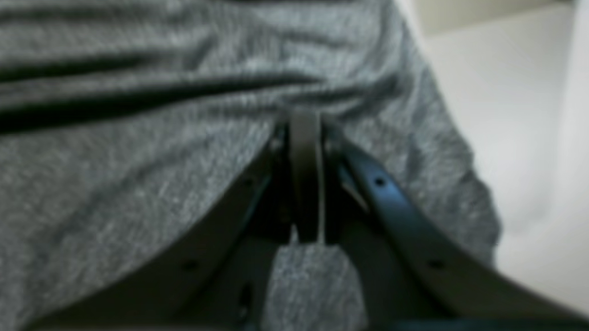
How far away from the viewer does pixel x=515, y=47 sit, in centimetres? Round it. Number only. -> 26
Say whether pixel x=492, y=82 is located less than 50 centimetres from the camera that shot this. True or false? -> True.
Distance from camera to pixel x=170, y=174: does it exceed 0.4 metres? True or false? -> False.
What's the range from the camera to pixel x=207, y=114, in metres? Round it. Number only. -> 0.20
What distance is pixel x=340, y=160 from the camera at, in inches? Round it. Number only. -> 4
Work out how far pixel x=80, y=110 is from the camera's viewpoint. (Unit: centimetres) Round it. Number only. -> 19
